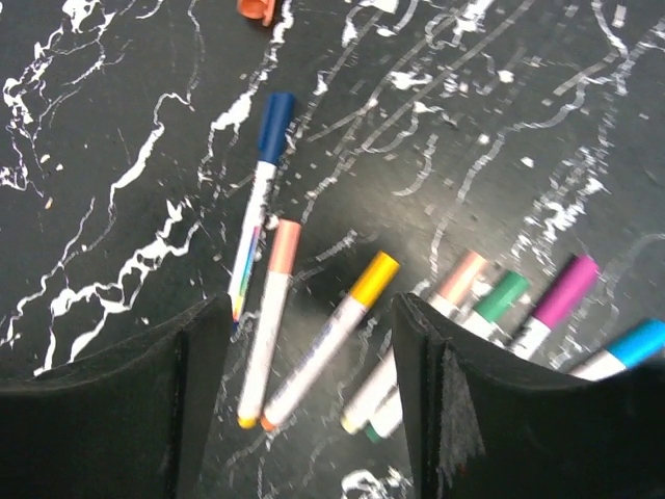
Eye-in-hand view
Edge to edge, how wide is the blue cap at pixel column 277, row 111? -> 1.4 centimeters
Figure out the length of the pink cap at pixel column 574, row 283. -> 4.1 centimeters
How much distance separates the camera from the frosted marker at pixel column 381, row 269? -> 22.5 centimeters
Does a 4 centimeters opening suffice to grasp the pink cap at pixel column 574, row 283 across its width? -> Yes
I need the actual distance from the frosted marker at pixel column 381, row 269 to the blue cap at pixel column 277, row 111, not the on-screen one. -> 10.5 centimeters
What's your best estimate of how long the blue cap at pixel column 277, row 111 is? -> 3.9 centimeters
